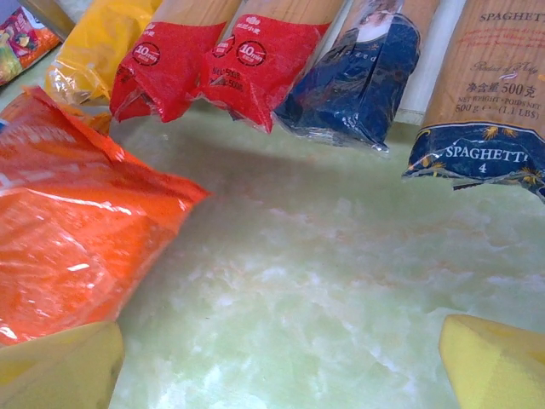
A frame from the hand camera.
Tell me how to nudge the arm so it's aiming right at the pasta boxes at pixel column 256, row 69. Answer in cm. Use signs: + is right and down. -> [-1.5, -6.1]
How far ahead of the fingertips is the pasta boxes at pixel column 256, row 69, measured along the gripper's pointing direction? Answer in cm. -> 18.0
